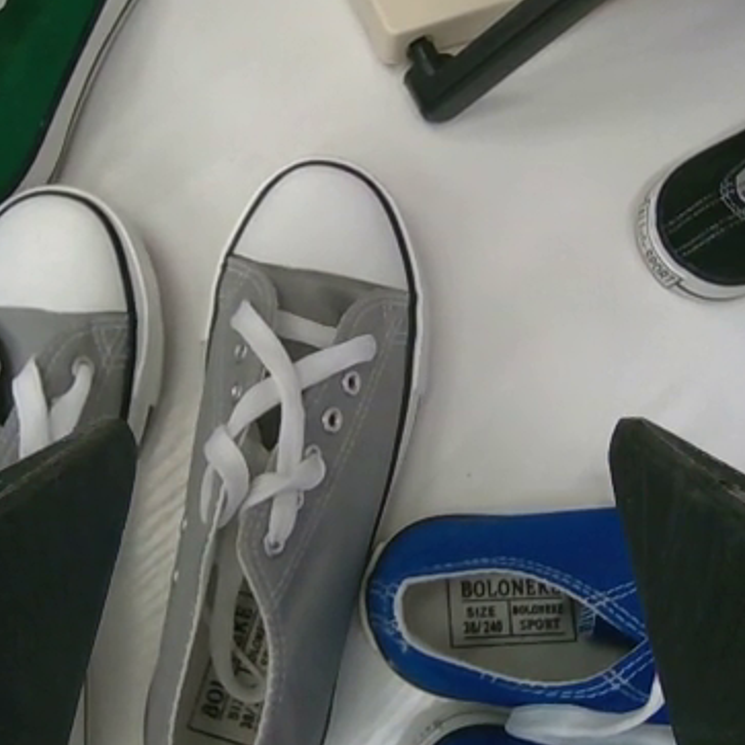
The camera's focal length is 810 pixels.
Which way, right or left, should the view swing so the shot moves off the grey shoe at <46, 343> and onto the white toe cap at <323, 220>? Answer in JSON.
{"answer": "right"}
If this picture were projected onto a screen, which side would the grey shoe be on for the audience in front: left or right? Answer in JSON.
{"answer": "left"}
Using the usual image convention with the origin at the top-left corner, which has a greater row index: the white toe cap at <323, 220> or the grey shoe? Answer in JSON.
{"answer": "the grey shoe"}
